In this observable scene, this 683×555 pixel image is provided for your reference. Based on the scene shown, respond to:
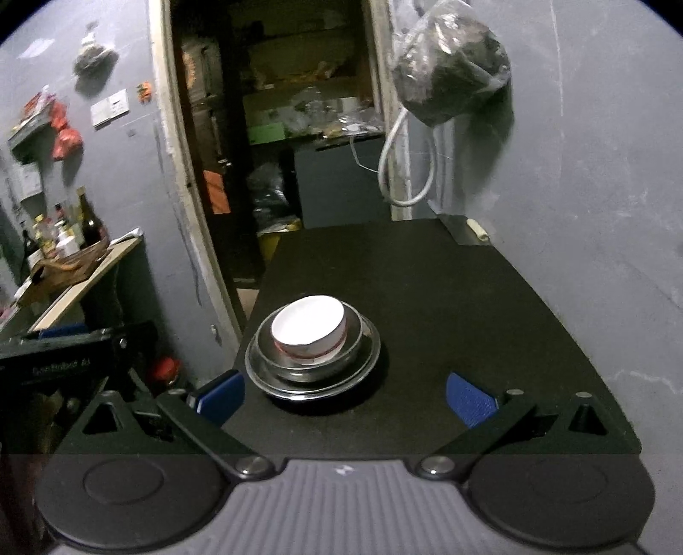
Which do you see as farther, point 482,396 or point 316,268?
point 316,268

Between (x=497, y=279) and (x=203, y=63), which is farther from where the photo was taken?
(x=203, y=63)

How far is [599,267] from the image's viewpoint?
0.301 m

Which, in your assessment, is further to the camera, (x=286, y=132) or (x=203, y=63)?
(x=286, y=132)

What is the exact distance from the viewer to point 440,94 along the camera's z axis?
47.5 centimetres

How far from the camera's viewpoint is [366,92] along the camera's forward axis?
1.740 m

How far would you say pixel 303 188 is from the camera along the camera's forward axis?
4.350ft

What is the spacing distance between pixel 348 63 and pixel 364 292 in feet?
6.272

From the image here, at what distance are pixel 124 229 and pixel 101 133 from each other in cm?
38.8

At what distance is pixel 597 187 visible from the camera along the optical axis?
278 mm

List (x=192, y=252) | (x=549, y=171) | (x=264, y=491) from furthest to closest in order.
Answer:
(x=192, y=252)
(x=549, y=171)
(x=264, y=491)

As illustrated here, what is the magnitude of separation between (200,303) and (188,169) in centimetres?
52.3

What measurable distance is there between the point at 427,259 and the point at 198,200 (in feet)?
2.756

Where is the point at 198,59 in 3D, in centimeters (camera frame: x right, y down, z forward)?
(-79.7, -128.8, 123.7)

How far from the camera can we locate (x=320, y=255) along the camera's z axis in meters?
0.660

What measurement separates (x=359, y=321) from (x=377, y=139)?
44.18 inches

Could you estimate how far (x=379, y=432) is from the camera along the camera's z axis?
0.301 meters

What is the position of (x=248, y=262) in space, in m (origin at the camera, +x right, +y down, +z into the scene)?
(-0.590, -0.200, 1.883)

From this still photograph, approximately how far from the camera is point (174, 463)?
0.050 metres

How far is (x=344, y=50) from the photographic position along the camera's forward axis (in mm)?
1624

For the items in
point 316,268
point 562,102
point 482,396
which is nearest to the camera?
point 482,396

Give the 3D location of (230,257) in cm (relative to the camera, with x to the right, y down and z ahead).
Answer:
(-70.9, -23.5, 187.7)

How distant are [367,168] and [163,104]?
0.859 meters
